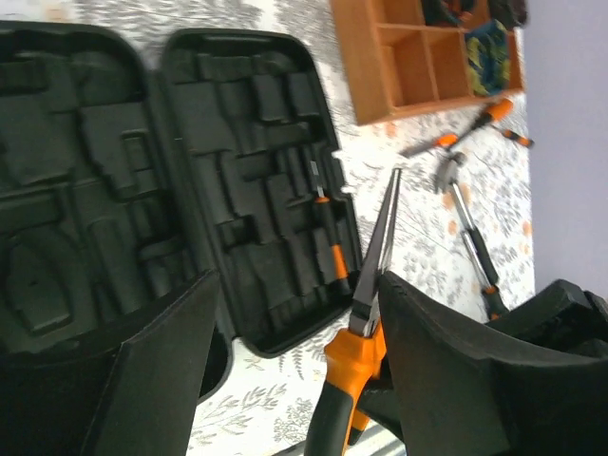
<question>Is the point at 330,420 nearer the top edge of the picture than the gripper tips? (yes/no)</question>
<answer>No</answer>
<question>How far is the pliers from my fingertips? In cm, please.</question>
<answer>4.0</answer>
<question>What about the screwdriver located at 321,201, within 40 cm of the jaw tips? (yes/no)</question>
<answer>Yes</answer>
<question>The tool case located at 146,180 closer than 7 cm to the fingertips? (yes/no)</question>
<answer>No</answer>
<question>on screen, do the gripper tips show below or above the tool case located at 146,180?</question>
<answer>Below</answer>
